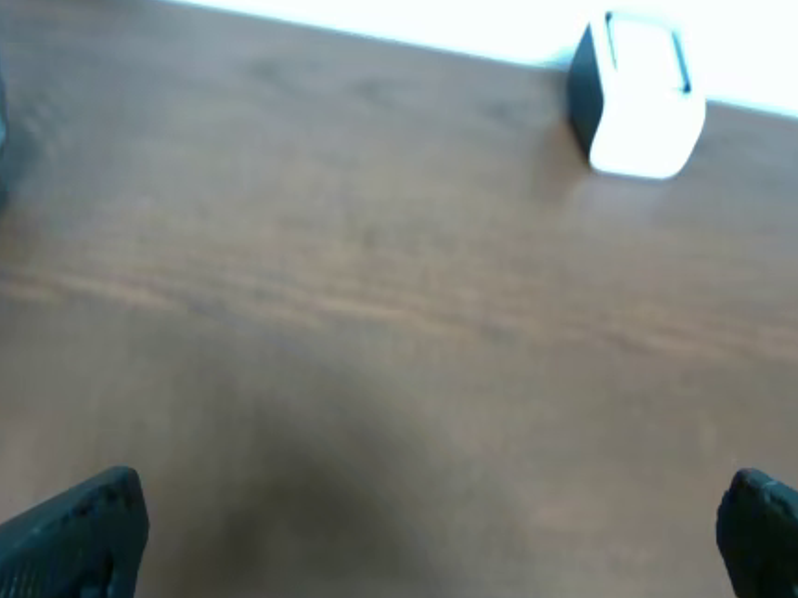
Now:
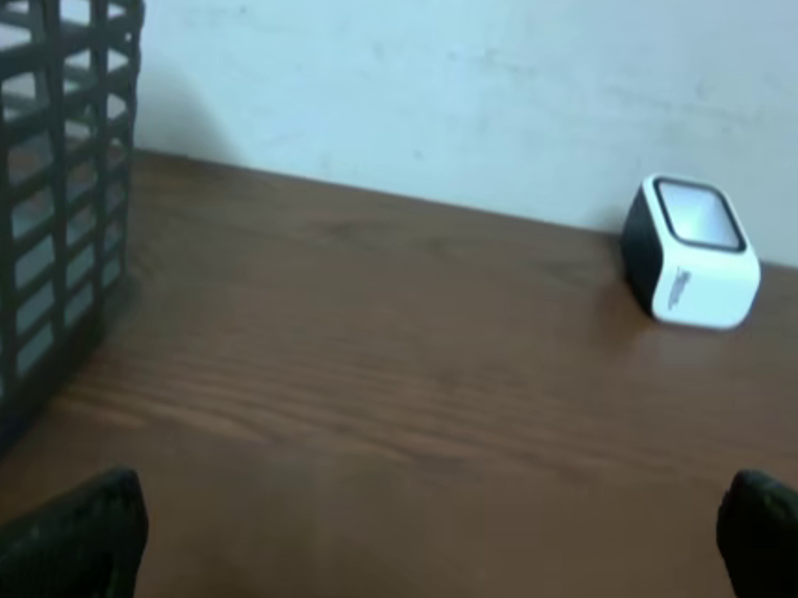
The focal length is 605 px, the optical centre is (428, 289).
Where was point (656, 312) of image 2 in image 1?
[594, 162]
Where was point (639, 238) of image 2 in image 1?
[584, 80]
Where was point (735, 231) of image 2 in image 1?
[683, 71]
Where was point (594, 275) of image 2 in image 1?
[537, 118]
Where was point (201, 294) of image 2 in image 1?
[110, 152]
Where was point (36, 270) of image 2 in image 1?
out of view
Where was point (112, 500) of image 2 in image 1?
on the gripper
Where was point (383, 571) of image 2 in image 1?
[303, 431]
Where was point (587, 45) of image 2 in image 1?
out of view
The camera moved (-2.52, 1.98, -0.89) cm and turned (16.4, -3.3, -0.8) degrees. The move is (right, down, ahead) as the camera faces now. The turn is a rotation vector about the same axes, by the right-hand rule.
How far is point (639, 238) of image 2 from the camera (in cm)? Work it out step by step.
In image 1: (584, 80)
Lens distortion: small
Corrected for the turn = (584, 80) rotated by (-16.4, 3.3, 0.8) degrees = (614, 261)
Disparity in x = 614 - 639 = -25 px
Pixels from centre = 614 - 428 = 186 px
Depth = (focal length * move right - pixels from centre * move ahead) / disparity = (605 * (-2.52) - 186 * (-0.89)) / (-25) = (-1524.6 - (-165.54)) / (-25) = -1359.06 / (-25) = 54.4 cm
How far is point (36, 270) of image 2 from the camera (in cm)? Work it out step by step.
In image 1: out of view, so can't triangulate
Estimated depth ~ 24.8 cm
